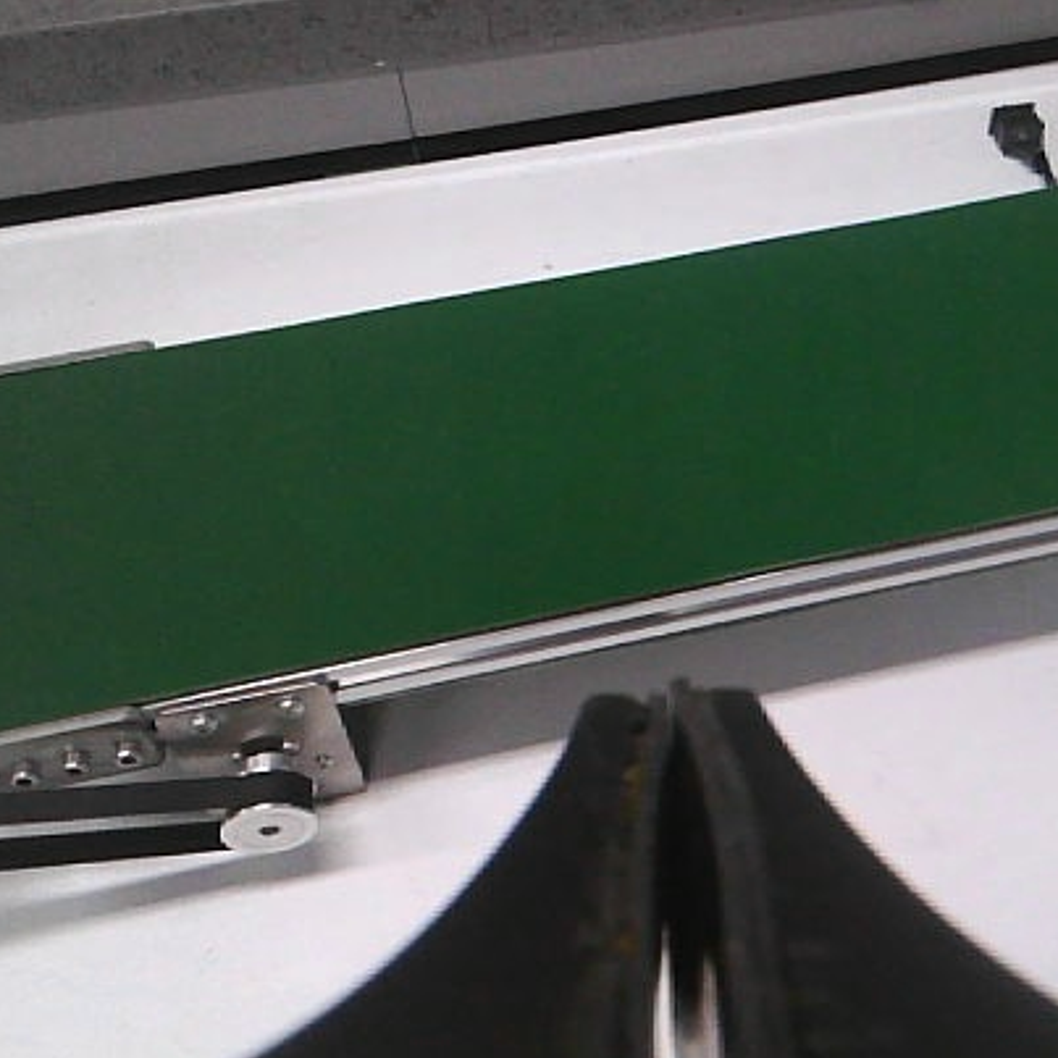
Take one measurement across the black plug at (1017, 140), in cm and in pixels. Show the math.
Real size ≈ 3.6 cm
Edges: (1010, 106), (1026, 175)
Size in the image = √((1026 − 1010)² + (175 − 106)²) = 71 px
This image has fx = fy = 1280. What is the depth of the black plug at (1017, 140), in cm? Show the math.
Depth = focal length × real size ÷ size in the image = 1280 × 3.6 ÷ 71 = 64.9 cm
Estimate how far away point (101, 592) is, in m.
0.396
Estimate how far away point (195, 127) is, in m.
0.607
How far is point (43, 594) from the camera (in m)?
0.396
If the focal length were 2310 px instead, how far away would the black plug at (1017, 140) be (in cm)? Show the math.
Depth = focal length × real size ÷ size in the image = 2310 × 3.6 ÷ 71 = 117.1 cm
